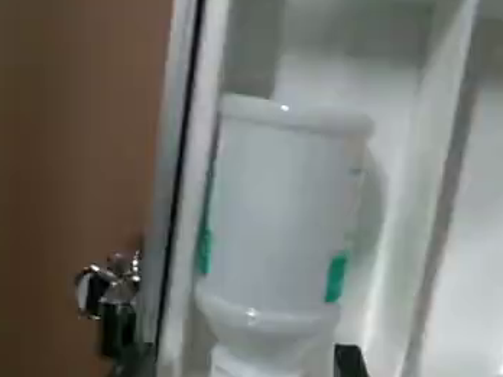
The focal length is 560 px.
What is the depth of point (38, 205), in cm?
26.9
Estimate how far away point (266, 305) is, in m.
0.154
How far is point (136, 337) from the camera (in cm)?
15.6
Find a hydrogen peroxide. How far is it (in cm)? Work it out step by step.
Position in the image: (279, 224)
Endpoints: (197, 259), (343, 280)
Size in pixels = sqrt((343 - 197)^2 + (280 - 259)^2) = 148 px
Actual size ≈ 4.2 cm
Distance from the camera = focal length * actual size / size in pixels = 560 * 4.2 / 148 = 15.9 cm
